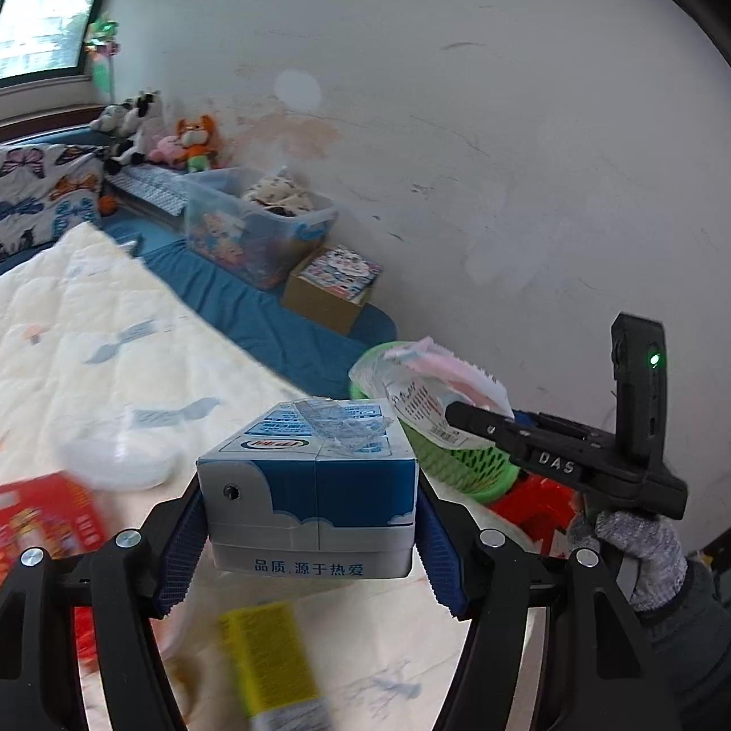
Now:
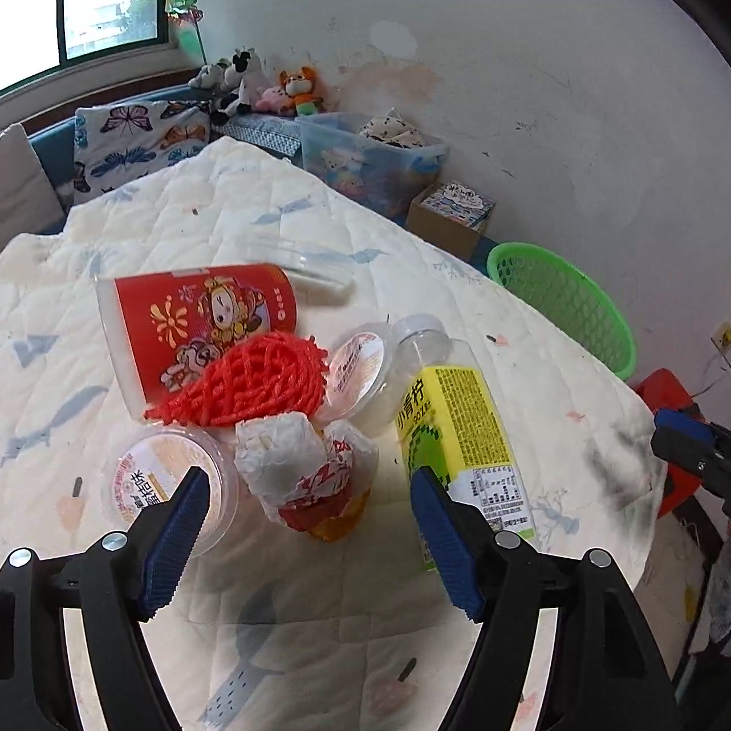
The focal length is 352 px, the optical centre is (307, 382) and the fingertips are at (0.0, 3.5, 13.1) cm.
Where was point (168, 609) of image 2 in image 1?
out of view
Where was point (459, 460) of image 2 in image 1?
[259, 703]
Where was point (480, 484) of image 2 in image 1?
[279, 722]
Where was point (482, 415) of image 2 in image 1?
[288, 656]
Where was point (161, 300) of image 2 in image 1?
out of view
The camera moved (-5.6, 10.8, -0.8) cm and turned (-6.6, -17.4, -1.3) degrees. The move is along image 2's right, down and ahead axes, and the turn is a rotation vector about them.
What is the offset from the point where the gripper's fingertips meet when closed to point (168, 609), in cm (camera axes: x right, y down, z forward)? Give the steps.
Same point in image 1: out of view, so can't triangulate
Estimated depth ≈ 14.3 cm
Right of the camera ≈ -7.1 cm
Down from the camera ≈ 11.7 cm
Offset = (right, down, depth) − fingertips = (-7.1, 11.7, 14.3) − (0.0, 3.5, 13.1) = (-7.1, 8.2, 1.2) cm
Between the fingers? no
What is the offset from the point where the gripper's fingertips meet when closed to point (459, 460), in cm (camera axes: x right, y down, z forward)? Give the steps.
Same point in image 1: (259, 703)
Lens distortion: too large to triangulate
Estimated depth ≈ 14.5 cm
Right of the camera ≈ 6.9 cm
Down from the camera ≈ 3.5 cm
Offset = (right, down, depth) − fingertips = (6.9, 3.5, 14.5) − (0.0, 3.5, 13.1) = (6.9, 0.0, 1.4) cm
Between the fingers? no
